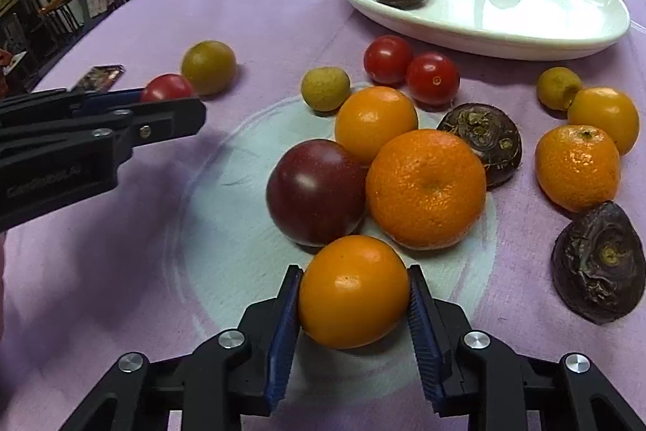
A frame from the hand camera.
If a person described the wrinkled dark fruit at pixel (x=599, y=272) as being to the left of the red tomato at pixel (x=388, y=55) here, did they get it right?
no
Taking error as where the robot ended minus where it should be, in image x increasing rightward: if it should be at the wrinkled dark fruit at pixel (x=599, y=272) but ended at the orange fruit at pixel (x=426, y=181), is the error positive or negative?
negative
With the gripper at the image centre, which of its sides is more likely to bump the orange fruit at pixel (x=426, y=181), right or left?
right
Which edge of the photo, left or right, is the white oval plate at pixel (x=559, y=12) farther from?
left
